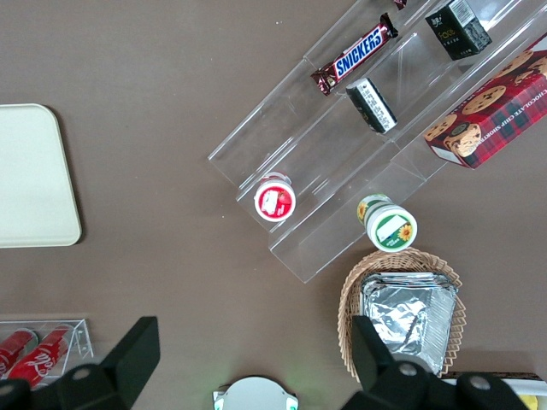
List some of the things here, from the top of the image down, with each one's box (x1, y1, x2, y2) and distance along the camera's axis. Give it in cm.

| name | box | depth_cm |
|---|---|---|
| clear plastic stepped rack | [209, 0, 547, 282] | 59.3 |
| clear plastic bin | [209, 0, 438, 188] | 57.0 |
| chocolate bar | [311, 14, 398, 96] | 48.7 |
| chocolate bar | [346, 79, 397, 133] | 40.6 |
| white plastic cup | [254, 172, 296, 222] | 41.8 |
| white plastic cup | [357, 194, 417, 253] | 38.6 |
| wicker basket | [338, 248, 466, 381] | 62.6 |
| silver foil package | [362, 272, 457, 374] | 61.0 |

